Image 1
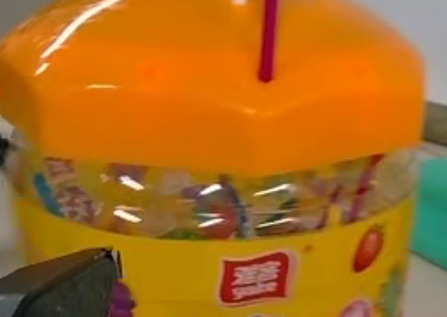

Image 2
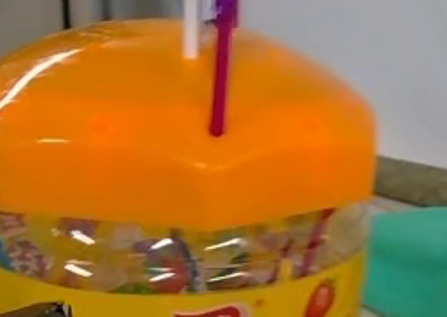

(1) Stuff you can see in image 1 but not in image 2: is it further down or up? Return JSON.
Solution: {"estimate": "down"}
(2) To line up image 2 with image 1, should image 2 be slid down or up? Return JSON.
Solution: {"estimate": "up"}
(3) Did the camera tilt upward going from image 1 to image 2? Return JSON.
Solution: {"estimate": "yes"}
